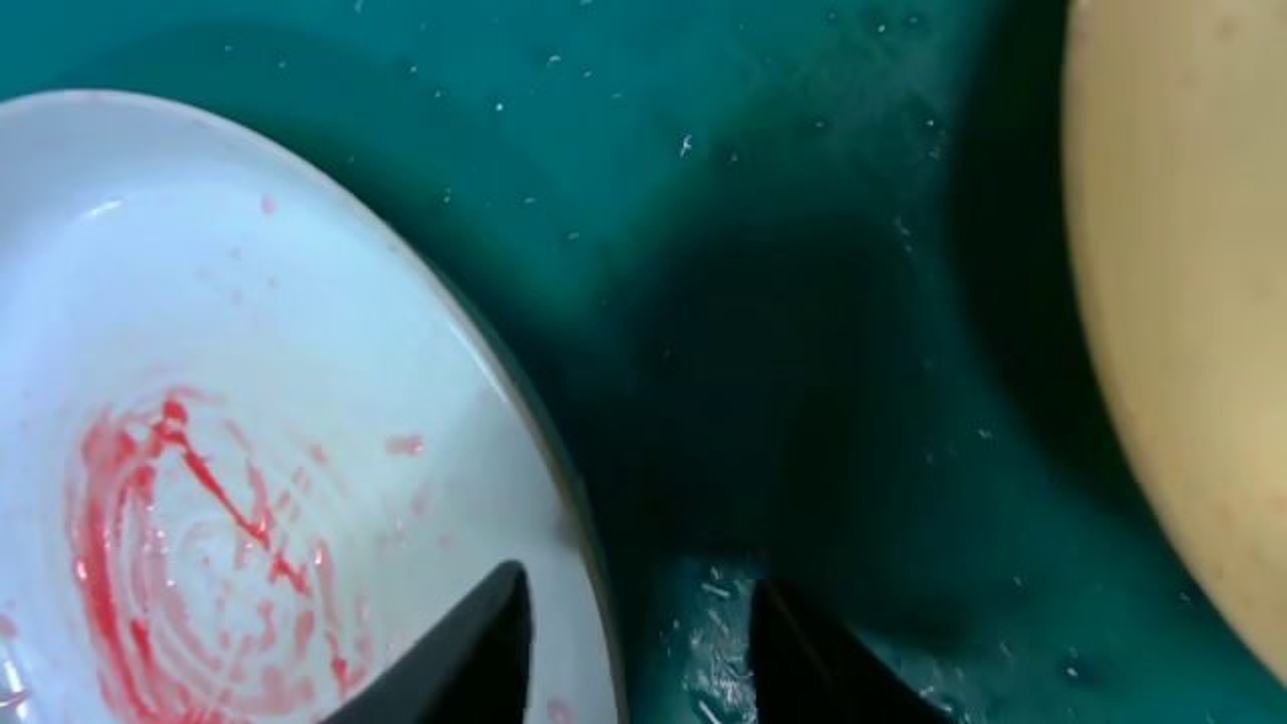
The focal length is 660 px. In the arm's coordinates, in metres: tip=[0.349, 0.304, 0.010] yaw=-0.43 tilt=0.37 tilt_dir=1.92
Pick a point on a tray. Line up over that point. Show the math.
Tray: pixel (805, 405)
Spot straight below the gripper: (652, 570)
Error right in the image ~ 0.022 m
Error up in the image ~ 0.028 m
Image right, in the arm's axes = (cos(yaw), sin(yaw)) = (cos(-0.43), sin(-0.43)) = (0.909, -0.417)
Image up, in the arm's axes = (-sin(yaw), cos(yaw)) = (0.417, 0.909)
Move = error right * image right + error up * image up = 0.022 * (0.909, -0.417) + 0.028 * (0.417, 0.909) = (0.032, 0.016) m
Goal = tip + move = (0.349, 0.304) + (0.032, 0.016) = (0.381, 0.320) m
Distance to move = sqrt(0.032**2 + 0.016**2) = 0.036 m
Lined up to begin with (within 0.02 m)? 0.036 >= 0.02, so no
